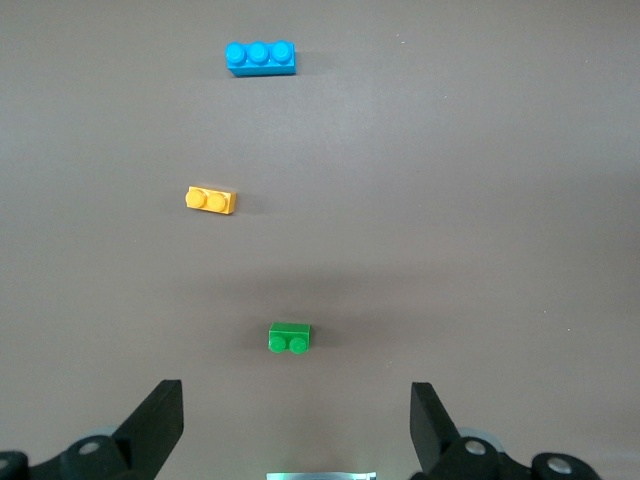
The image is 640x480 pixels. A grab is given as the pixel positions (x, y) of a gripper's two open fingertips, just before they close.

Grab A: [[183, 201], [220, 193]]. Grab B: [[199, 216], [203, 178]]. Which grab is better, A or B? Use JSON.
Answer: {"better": "B", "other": "finger_hits_object"}

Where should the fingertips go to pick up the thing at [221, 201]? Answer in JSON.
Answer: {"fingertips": [[211, 215], [215, 183]]}

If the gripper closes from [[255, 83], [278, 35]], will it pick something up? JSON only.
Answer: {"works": true}

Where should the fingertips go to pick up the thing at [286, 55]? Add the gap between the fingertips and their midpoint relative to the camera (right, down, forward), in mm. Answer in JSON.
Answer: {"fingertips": [[260, 81], [266, 38]], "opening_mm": 59, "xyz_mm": [-85, -265, 554]}

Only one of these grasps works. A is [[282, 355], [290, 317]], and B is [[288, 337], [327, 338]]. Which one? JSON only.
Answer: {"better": "A", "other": "finger_hits_object"}

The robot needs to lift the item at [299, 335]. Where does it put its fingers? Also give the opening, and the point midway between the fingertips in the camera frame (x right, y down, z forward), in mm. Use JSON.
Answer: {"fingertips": [[262, 337], [317, 338]], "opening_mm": 88, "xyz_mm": [-53, 150, 620]}

